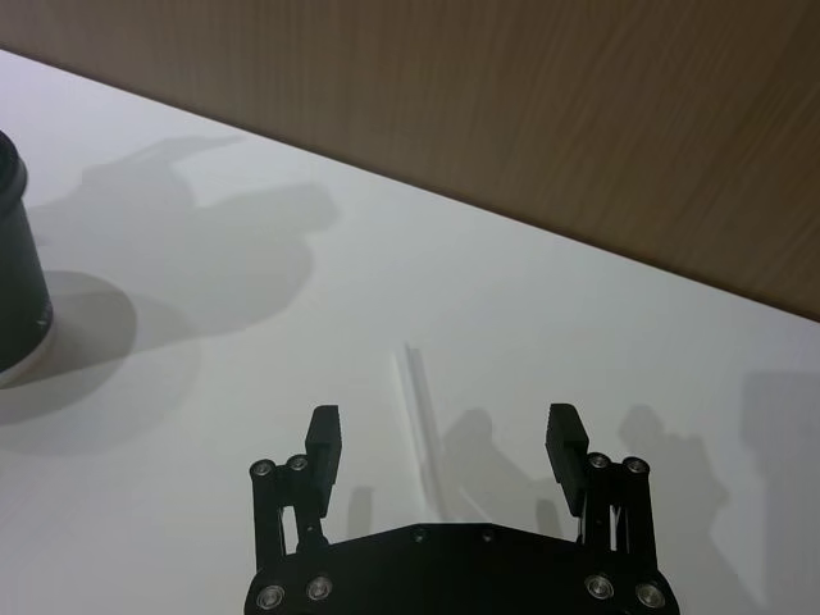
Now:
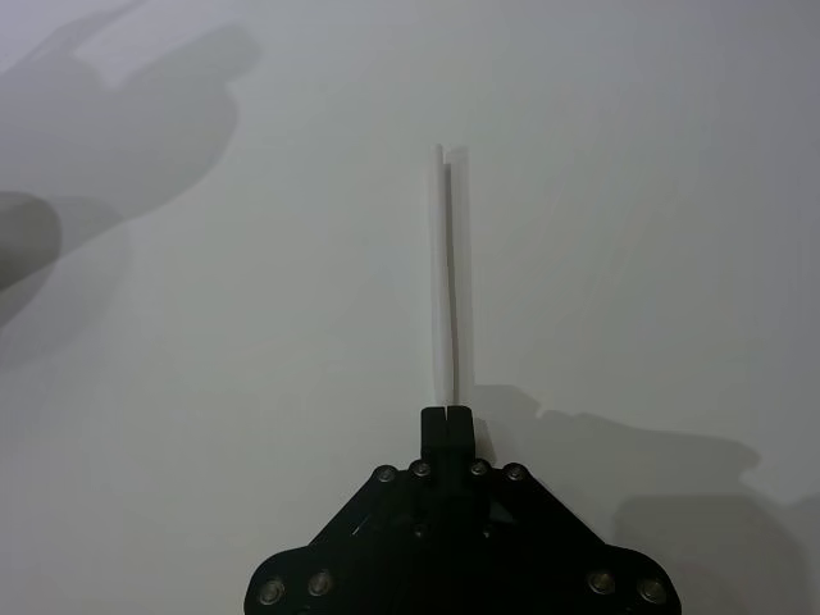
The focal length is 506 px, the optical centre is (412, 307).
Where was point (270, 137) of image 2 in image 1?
[340, 294]
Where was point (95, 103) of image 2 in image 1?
[185, 216]
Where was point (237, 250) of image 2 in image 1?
[301, 390]
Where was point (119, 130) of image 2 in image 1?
[205, 248]
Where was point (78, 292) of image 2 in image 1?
[146, 393]
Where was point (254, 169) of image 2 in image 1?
[323, 319]
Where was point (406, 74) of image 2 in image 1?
[457, 272]
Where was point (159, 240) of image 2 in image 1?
[230, 362]
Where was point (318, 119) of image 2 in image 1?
[382, 289]
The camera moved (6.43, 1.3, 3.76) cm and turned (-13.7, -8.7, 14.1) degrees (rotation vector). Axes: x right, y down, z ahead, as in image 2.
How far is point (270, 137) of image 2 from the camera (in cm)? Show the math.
Same point in image 1: (340, 294)
Lens distortion: small
With the camera's turn undone = (340, 294) rotated by (13.7, 8.7, -14.1) degrees = (400, 181)
Shift in x = 400 − 270 = 130 px
Pixels from centre = 400 − 412 = -12 px
Depth = (focal length × move right − pixels from centre × move ahead) ÷ shift = (506 × 6.43 − (-12) × 3.76) ÷ 130 = (3253.58 − (-45.12)) ÷ 130 = 3298.7 ÷ 130 = 25.4 cm
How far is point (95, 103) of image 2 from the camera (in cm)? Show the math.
Same point in image 1: (185, 216)
Lens distortion: small
With the camera's turn undone = (185, 216) rotated by (13.7, 8.7, -14.1) degrees = (231, 144)
Shift in x = 231 − 95 = 136 px
Pixels from centre = 231 − 412 = -181 px
Depth = (focal length × move right − pixels from centre × move ahead) ÷ shift = (506 × 6.43 − (-181) × 3.76) ÷ 136 = (3253.58 − (-680.56)) ÷ 136 = 3934.14 ÷ 136 = 28.9 cm
